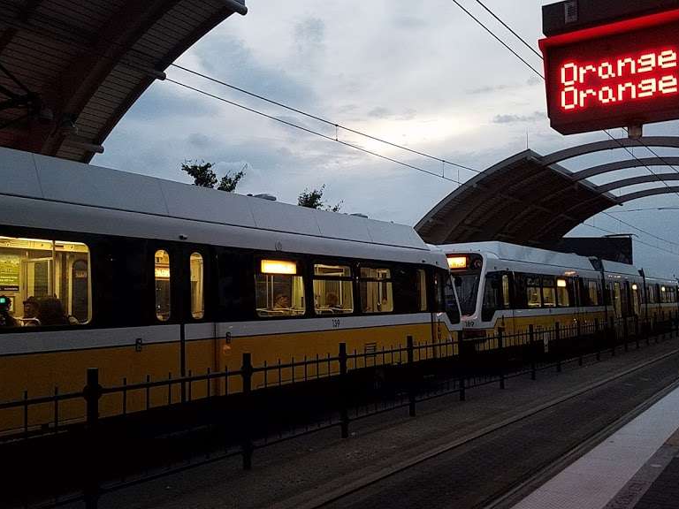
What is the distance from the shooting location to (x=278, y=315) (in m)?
11.2

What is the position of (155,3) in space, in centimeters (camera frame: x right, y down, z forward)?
(-404, -549, 1460)

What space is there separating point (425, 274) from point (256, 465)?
832 cm

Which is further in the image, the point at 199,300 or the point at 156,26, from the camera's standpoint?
the point at 156,26

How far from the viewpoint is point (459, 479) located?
24.5 ft

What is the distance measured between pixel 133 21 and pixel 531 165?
23977 millimetres

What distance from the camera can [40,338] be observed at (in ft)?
24.4

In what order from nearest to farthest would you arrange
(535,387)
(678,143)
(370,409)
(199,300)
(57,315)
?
(57,315)
(199,300)
(370,409)
(535,387)
(678,143)

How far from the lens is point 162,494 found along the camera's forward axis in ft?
23.3

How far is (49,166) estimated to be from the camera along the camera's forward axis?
326 inches

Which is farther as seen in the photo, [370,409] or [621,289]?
[621,289]

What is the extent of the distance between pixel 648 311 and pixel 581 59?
30.8 meters

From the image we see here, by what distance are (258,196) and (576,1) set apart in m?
6.20

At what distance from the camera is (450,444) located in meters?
9.03

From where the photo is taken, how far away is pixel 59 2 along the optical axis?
45.8ft

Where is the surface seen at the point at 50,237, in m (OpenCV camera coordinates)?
(-3.38, -0.20, 7.81)

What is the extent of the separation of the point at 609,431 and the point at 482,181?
86.2 feet

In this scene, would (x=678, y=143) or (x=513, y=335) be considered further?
(x=678, y=143)

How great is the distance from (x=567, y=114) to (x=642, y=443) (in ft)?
14.8

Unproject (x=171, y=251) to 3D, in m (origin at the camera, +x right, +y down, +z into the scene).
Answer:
(-2.37, -0.04, 9.39)

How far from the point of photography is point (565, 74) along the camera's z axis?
29.2 feet

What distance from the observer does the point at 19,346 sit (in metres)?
7.22

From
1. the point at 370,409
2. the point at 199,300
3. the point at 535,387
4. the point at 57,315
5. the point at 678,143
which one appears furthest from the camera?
the point at 678,143
